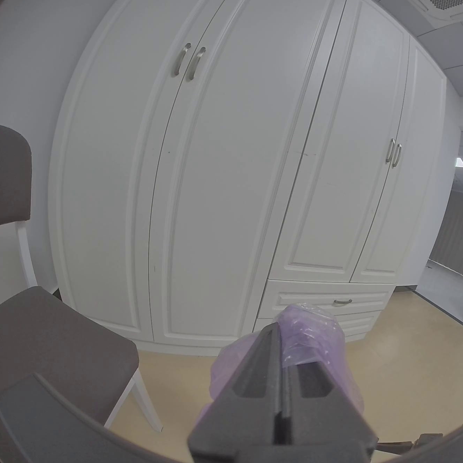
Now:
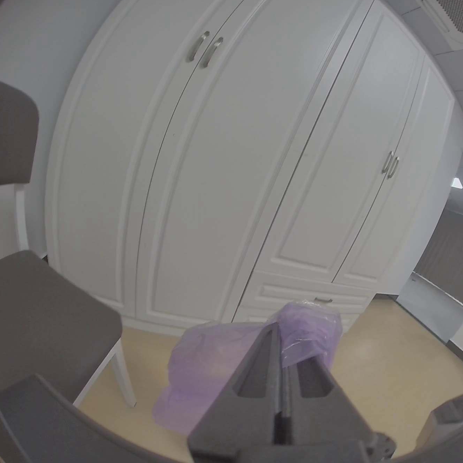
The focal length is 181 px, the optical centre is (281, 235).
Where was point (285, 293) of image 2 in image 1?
[303, 299]
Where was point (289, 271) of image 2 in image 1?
[304, 276]
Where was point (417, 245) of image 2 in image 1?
[429, 232]
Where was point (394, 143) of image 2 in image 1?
[394, 131]
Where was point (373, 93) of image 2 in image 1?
[365, 83]
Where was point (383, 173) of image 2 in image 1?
[387, 162]
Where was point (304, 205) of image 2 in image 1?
[311, 206]
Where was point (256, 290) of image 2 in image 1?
[272, 300]
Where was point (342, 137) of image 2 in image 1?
[341, 131]
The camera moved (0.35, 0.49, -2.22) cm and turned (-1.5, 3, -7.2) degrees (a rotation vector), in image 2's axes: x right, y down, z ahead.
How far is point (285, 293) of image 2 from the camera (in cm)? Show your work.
Same point in image 1: (303, 299)
Lens distortion: small
With the camera's turn undone = (303, 299) rotated by (1.5, -3, 7.2) degrees = (286, 295)
Disparity in y = 295 − 293 = 2 px, too small to triangulate
Depth by eye ≈ 75.0 cm
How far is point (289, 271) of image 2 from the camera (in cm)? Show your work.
Same point in image 1: (304, 276)
Lens distortion: small
With the camera's turn undone = (304, 276) rotated by (1.5, -3, 7.2) degrees = (289, 273)
Disparity in y = 273 − 271 = 2 px, too small to triangulate
Depth by eye ≈ 71.6 cm
